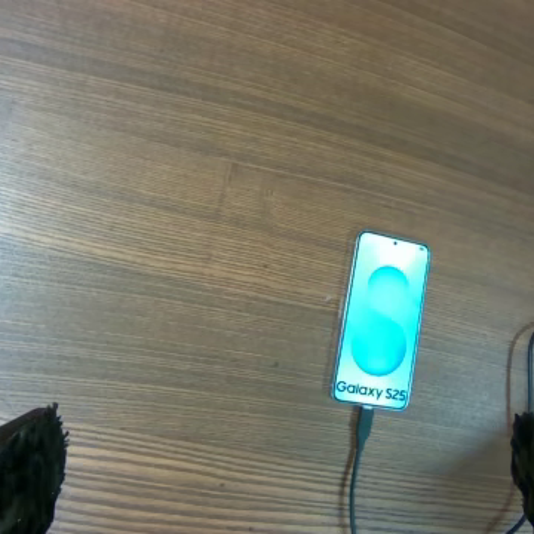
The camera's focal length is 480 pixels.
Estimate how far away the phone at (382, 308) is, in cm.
41.2
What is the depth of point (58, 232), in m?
0.356
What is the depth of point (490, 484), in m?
0.443
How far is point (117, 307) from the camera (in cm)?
36.3
